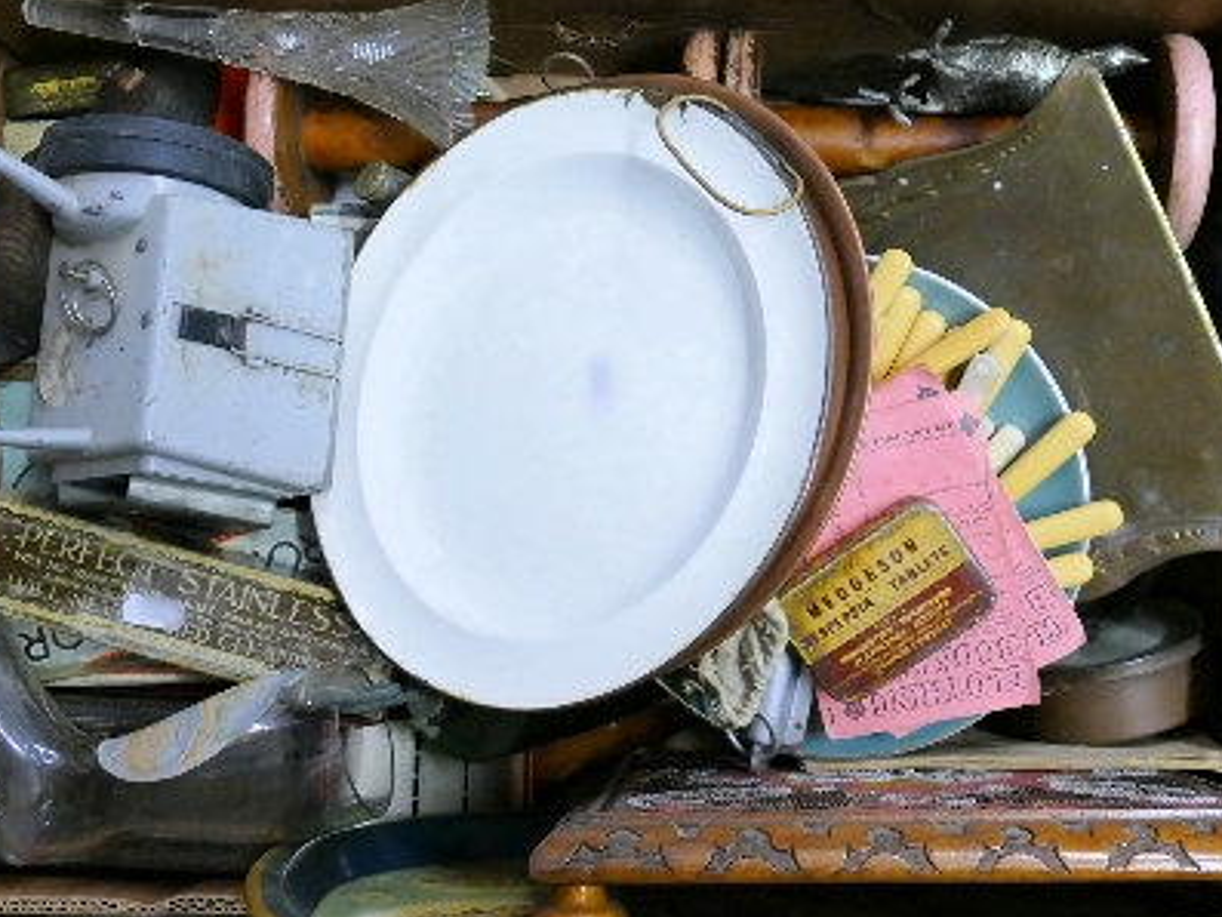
Input: Any idea how wide the white enamel dish is in centimetres?
Output: 21.0cm
Input: How long is the dark metal lid seen at (158, 155) physically in centimetres?
Output: 10.0cm
Input: how long is the thing, the small metal tin seen at (888, 601)
Measure in centimetres.
Output: 8.4cm
Input: dist the dark metal lid seen at (158, 155) to the white enamel dish seen at (574, 398) in centimetres?
Output: 20.8cm
Input: Checking: how far is the small metal tin seen at (888, 601) from my camera right now in centimetres?
Output: 80.6cm
